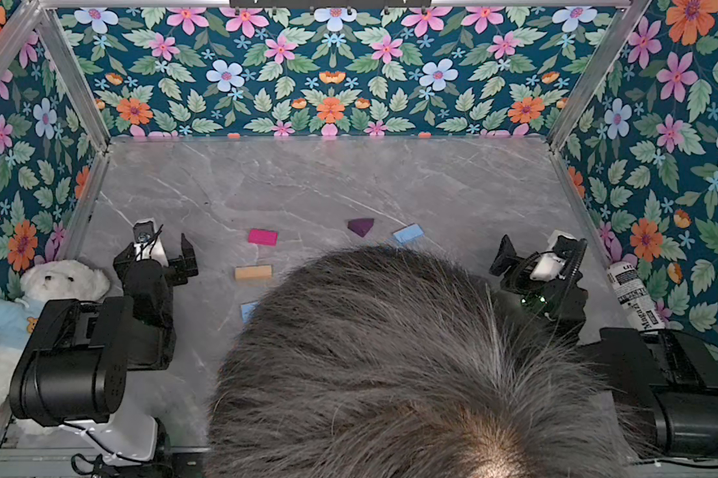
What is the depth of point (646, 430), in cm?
45.0
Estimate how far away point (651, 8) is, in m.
0.94
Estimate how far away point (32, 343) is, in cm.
49.2
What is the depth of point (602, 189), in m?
1.09
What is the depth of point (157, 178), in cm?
114.4
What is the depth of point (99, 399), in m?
0.46
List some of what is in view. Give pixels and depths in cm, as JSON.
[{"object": "black hook rail", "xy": [311, 0], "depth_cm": 92.5}]
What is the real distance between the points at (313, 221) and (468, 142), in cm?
47.7
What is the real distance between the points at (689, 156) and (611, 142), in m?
0.21
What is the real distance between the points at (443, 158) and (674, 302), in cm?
53.9
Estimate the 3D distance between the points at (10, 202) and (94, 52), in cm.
37.5
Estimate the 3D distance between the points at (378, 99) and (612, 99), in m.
0.51
